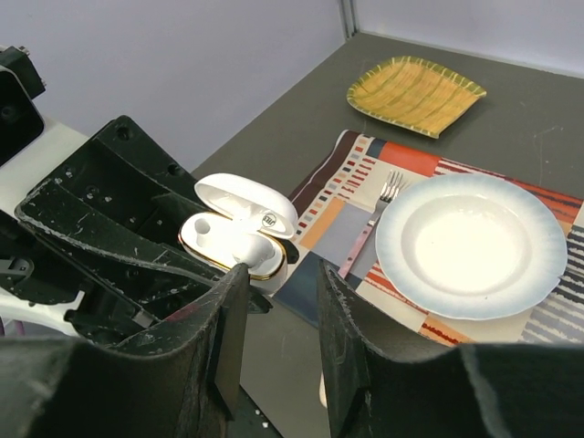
What's the spacing between the jaw tips and the fork? Measure in centimeters.
roughly 43.5 cm
i need the depth for the white charging case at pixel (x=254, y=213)
Measure in centimeters.
roughly 16.8 cm
How far to the left or right of where the gripper is pointing is the white charging case? Measure in centimeters.
1.4 cm left
